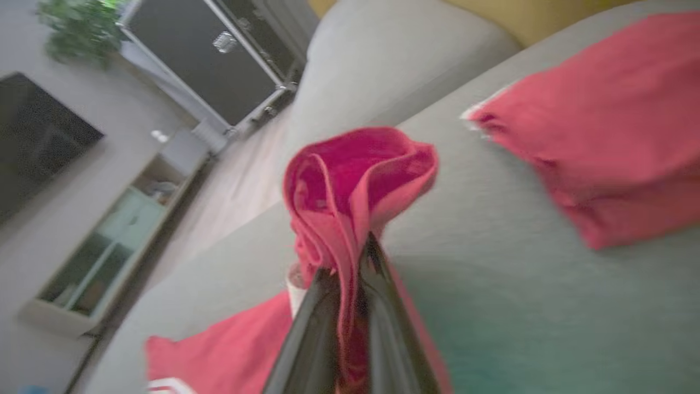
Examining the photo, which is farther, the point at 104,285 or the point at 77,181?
the point at 77,181

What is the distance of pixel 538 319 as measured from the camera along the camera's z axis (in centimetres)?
14.1

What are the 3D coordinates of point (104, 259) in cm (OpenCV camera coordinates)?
(-170.1, 28.3, 181.0)

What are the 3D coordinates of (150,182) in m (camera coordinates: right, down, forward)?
(-1.862, -0.339, 2.480)

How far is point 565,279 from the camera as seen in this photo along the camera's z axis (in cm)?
14.4

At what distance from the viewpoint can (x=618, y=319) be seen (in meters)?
0.123

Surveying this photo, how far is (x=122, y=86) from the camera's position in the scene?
2687 mm

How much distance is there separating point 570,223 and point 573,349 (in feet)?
0.237

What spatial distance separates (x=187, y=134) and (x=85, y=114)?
0.811 metres

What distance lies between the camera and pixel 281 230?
0.358 m

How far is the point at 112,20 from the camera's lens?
227.2 cm

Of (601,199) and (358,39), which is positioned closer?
(601,199)

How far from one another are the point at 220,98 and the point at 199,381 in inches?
107.66

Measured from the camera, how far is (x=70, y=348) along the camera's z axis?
1.592 meters

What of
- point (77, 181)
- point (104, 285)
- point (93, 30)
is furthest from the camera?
point (93, 30)

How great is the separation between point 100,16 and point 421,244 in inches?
141.35

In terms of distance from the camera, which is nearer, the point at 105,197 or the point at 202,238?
the point at 202,238

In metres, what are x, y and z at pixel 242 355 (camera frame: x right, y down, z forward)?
(-0.089, 0.113, 0.221)

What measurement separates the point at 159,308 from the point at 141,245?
1.883 m

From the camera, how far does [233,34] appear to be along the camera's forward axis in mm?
2084

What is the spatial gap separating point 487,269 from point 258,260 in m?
0.270

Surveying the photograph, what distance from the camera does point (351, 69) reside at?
66.2cm

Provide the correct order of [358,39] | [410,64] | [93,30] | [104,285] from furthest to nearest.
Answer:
1. [93,30]
2. [104,285]
3. [358,39]
4. [410,64]
